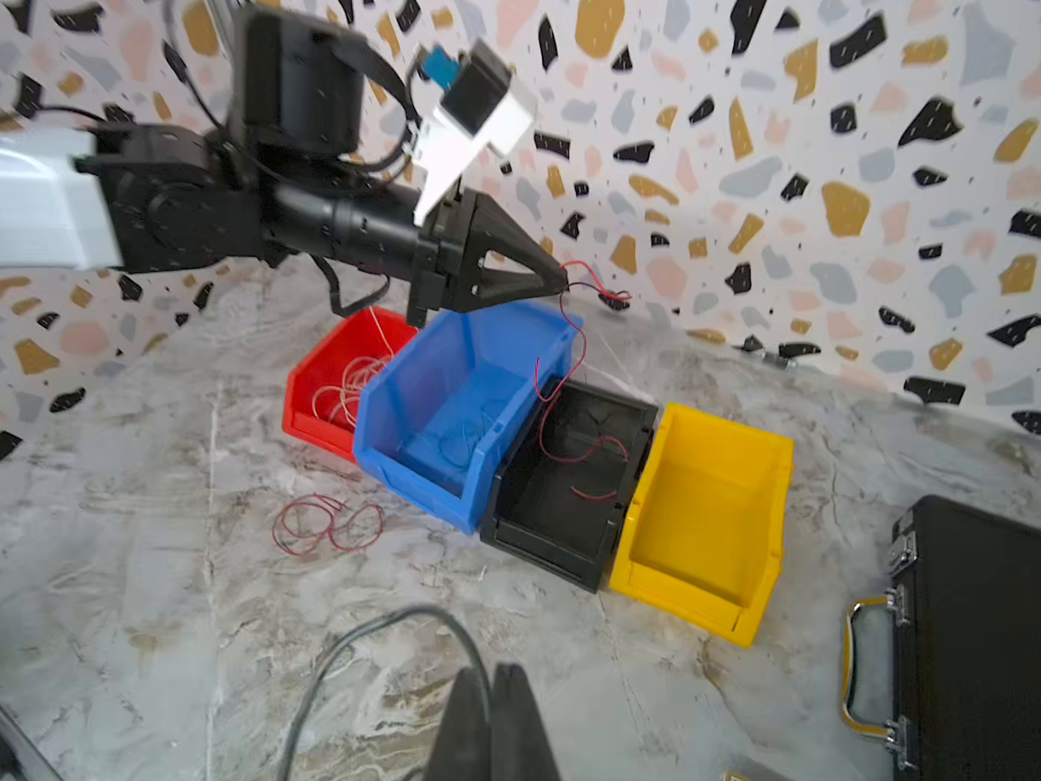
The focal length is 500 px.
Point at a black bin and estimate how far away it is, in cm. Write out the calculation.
Location: (550, 546)
Edge pixels: (539, 565), (596, 387)
Span in pixels = sqrt((596 - 539)^2 + (565 - 387)^2) = 187 px
Actual span: about 18.4 cm
Depth = focal length * actual span / span in pixels = 500 * 18.4 / 187 = 49.2 cm
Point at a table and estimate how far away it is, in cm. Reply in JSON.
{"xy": [133, 581], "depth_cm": 52.2}
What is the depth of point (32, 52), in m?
0.61
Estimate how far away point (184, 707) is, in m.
0.44
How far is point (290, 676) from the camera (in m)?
0.45
